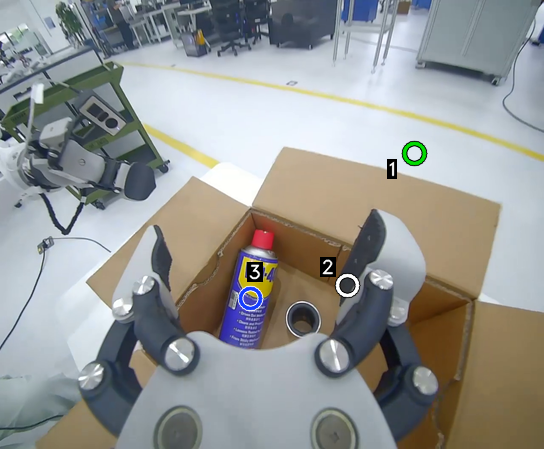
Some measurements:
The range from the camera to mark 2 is 90 mm.
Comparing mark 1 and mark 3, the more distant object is mark 1.
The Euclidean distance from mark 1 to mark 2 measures 1755 mm.
